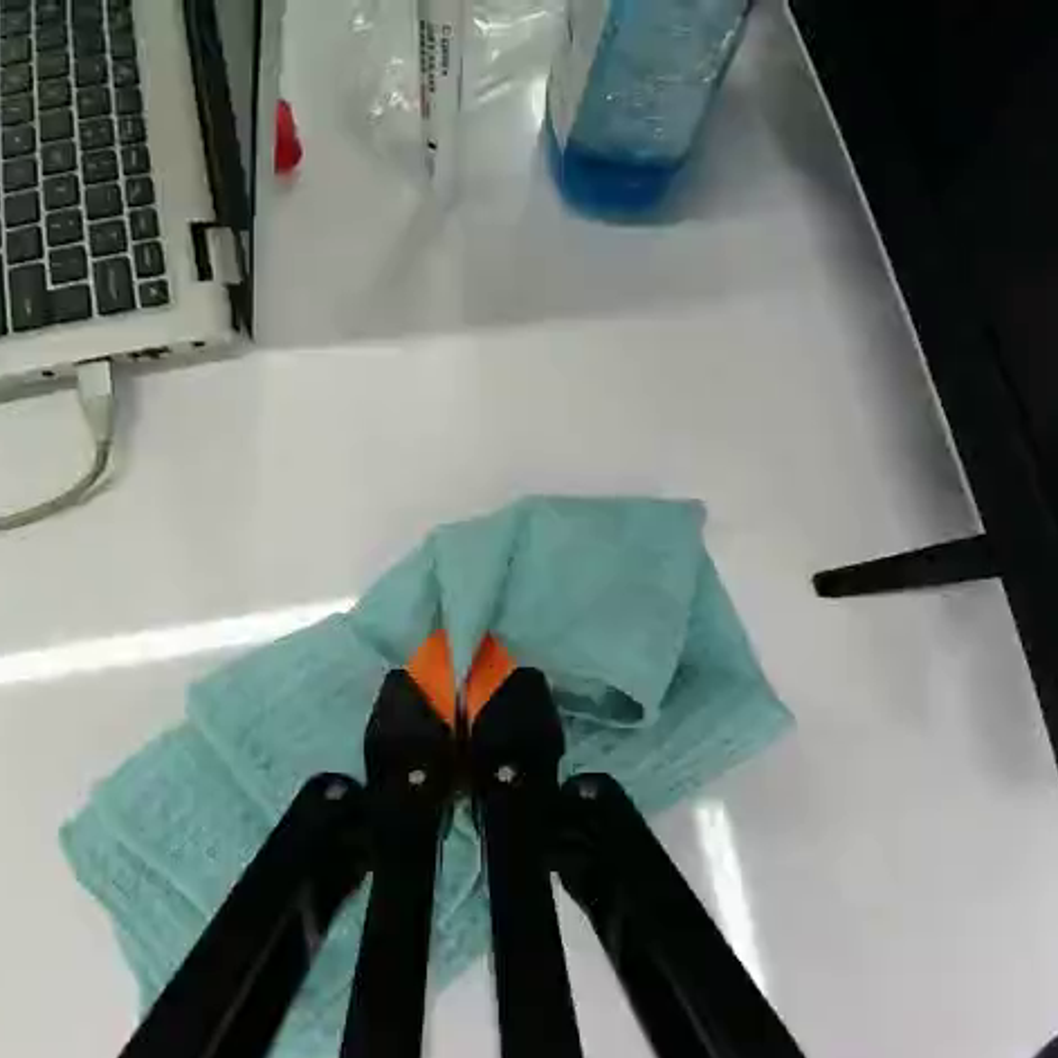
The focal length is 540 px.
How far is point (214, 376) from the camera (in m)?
0.24
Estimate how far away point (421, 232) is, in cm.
25.5
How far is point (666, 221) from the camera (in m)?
0.26
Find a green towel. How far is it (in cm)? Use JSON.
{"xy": [243, 733], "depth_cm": 18.9}
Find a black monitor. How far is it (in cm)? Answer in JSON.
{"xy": [1043, 295], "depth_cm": 16.4}
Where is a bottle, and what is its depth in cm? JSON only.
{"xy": [636, 111], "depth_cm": 21.3}
